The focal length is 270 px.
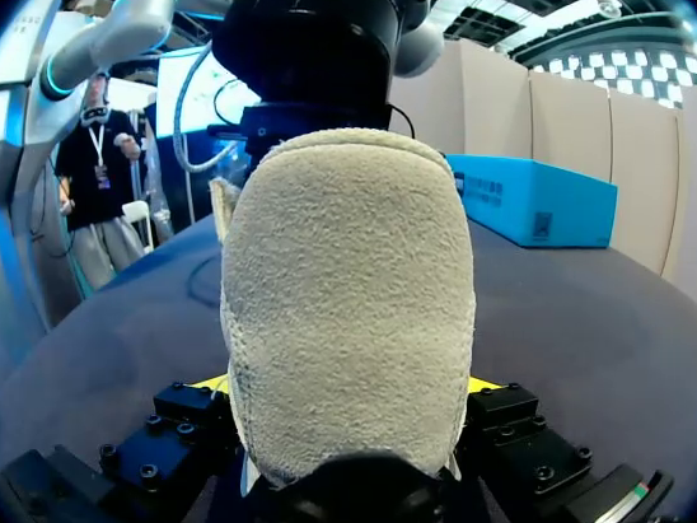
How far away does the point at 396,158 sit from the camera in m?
0.062

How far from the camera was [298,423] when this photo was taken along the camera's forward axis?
0.176 ft

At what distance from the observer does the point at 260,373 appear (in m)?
0.058

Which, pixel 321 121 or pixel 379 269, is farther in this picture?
pixel 321 121

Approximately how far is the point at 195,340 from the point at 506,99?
7.627 feet

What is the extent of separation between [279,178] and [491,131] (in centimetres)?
208.6

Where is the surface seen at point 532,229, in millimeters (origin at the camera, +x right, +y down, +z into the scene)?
(294, -54, 355)

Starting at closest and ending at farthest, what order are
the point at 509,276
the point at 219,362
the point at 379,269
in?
the point at 379,269 < the point at 219,362 < the point at 509,276

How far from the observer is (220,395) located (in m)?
0.075

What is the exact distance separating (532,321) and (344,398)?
0.211m

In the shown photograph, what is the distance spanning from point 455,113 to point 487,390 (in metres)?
1.946

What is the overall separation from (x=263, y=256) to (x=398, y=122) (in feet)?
6.311

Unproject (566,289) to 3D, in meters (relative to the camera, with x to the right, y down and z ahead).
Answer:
(0.254, 0.029, 0.234)

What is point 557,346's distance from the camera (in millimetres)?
154

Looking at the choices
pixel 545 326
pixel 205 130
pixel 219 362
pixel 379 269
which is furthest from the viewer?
pixel 205 130

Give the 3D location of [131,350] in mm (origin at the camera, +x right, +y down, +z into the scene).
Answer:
(-176, 70, 156)

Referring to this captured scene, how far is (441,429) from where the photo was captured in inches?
2.21

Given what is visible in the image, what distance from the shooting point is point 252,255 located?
0.061 m

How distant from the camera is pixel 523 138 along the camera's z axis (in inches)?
66.52

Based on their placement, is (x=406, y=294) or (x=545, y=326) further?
(x=545, y=326)

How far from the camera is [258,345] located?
5.9 cm

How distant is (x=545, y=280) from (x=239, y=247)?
1.077 feet
